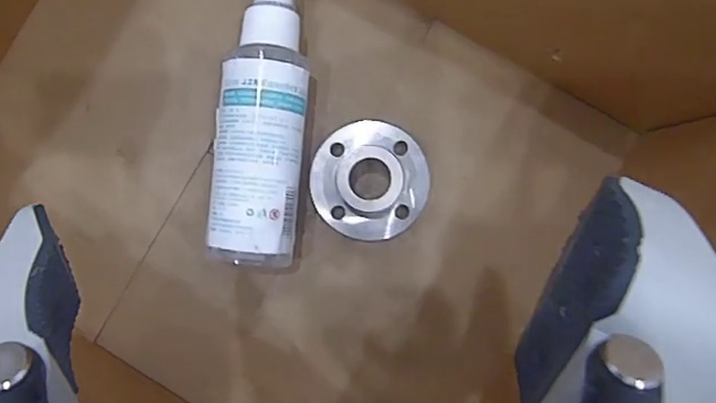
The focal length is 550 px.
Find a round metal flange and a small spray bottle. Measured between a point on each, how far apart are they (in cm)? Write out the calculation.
Round metal flange: pixel (369, 180), depth ≈ 25.9 cm
Small spray bottle: pixel (262, 131), depth ≈ 22.9 cm
Offset across the image ≈ 5.2 cm
Depth offset = 25.9 - 22.9 = 3.0 cm
Total distance = sqrt(offset across the image^2 + depth offset^2) = sqrt(5.2^2 + 3.0^2) = 6.0 cm
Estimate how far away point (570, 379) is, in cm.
7.9
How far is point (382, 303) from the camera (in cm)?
25.9
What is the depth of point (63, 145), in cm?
26.8
